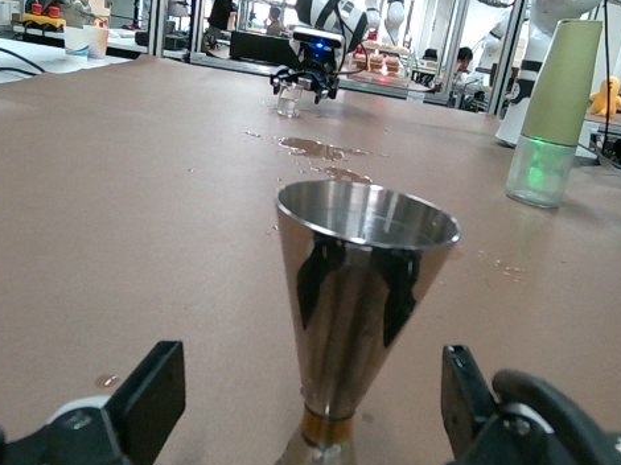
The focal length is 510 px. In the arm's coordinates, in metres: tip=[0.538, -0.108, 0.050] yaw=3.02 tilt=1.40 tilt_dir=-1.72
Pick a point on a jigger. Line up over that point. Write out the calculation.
Jigger: at (365, 249)
Going straight down, the gripper lands at: (312, 376)
Offset right in the image ≈ 0.005 m
Offset up in the image ≈ -0.042 m (as if seen from straight overhead; perspective puts the point's pixel above the landing spot)
Image right, in the arm's axes = (cos(yaw), sin(yaw)) = (cos(3.02), sin(3.02)) = (-0.993, 0.121)
Image up, in the arm's axes = (-sin(yaw), cos(yaw)) = (-0.121, -0.993)
Move = offset right × image right + offset up × image up = 0.005 × (-0.993, 0.121) + (-0.042) × (-0.121, -0.993) = (0.000, 0.042) m
Goal = tip + move = (0.538, -0.108) + (0.000, 0.042) = (0.538, -0.066) m
Length of the move = √(0.000² + 0.042²) = 0.042 m
Lined up already (within 0.02 m)? 0.042 ≥ 0.02, so no
